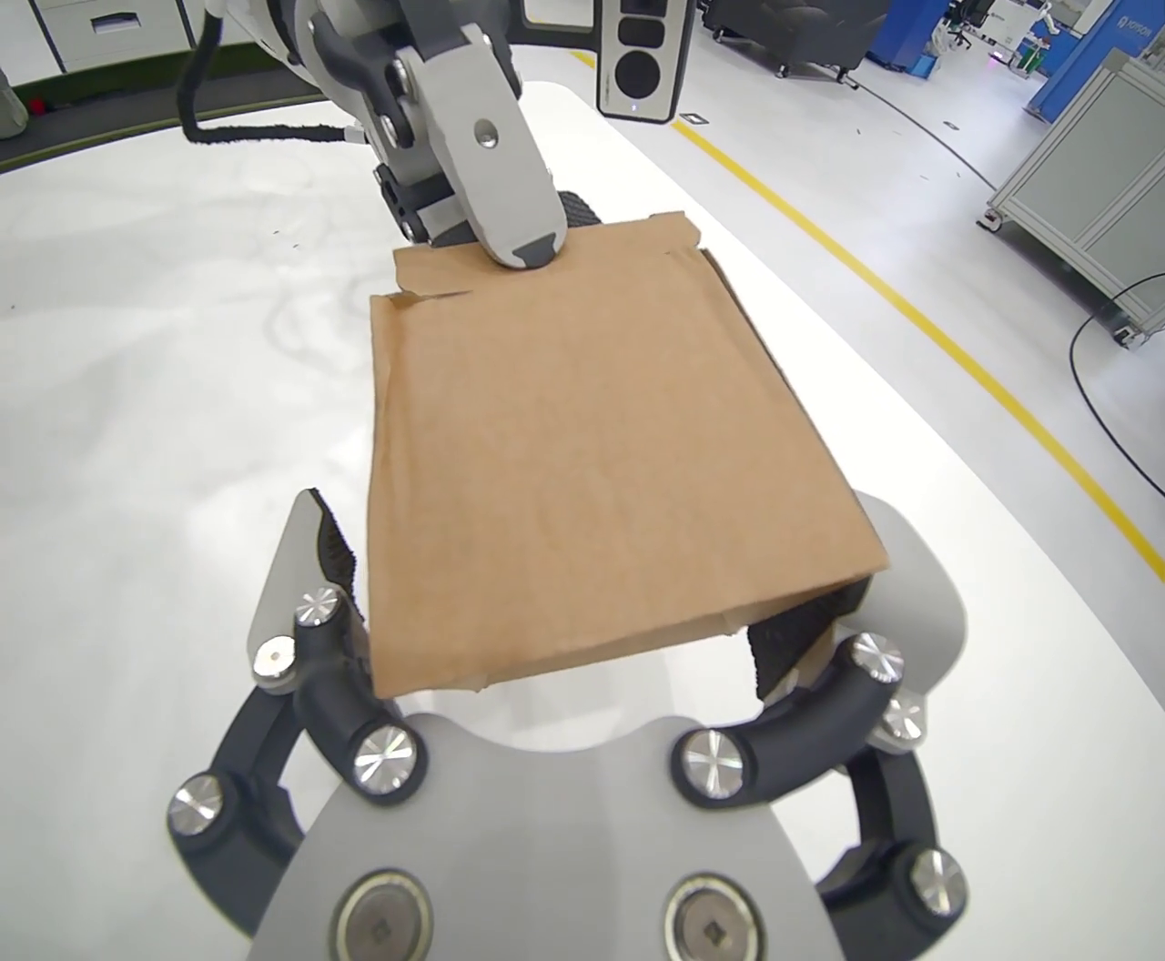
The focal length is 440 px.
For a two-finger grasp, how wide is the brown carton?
8.1 cm wide.
